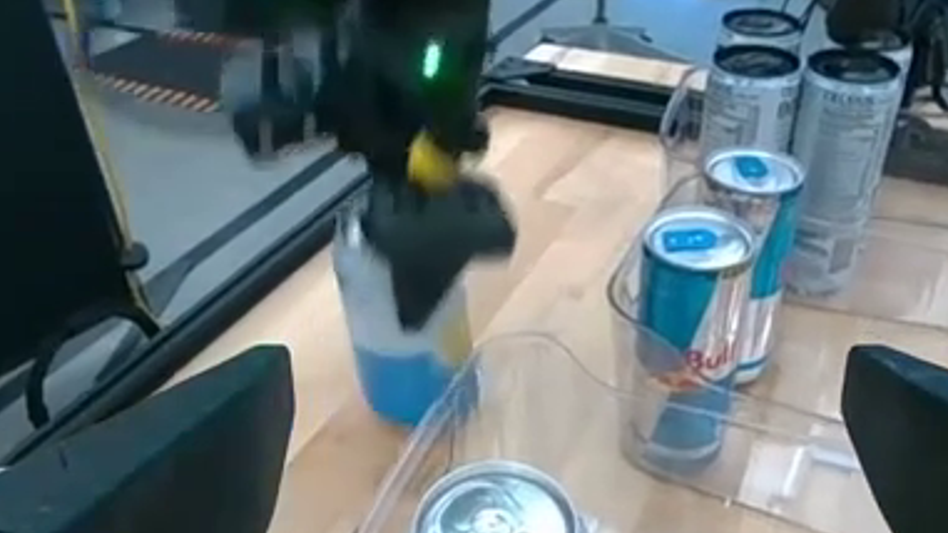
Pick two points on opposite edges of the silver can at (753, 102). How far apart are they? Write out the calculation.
Real size ≈ 5.7 cm
Endpoints: (702, 102), (797, 102)
Apparent size = 797 - 702 = 95 px
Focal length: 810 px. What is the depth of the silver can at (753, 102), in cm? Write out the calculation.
Distance = focal length × real size / apparent size = 810 × 5.7 / 95 = 48.6 cm
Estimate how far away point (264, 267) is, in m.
0.590
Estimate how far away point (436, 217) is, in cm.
31.3
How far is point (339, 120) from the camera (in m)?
0.335
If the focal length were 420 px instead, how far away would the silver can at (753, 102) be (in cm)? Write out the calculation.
Distance = focal length × real size / apparent size = 420 × 5.7 / 95 = 25.2 cm
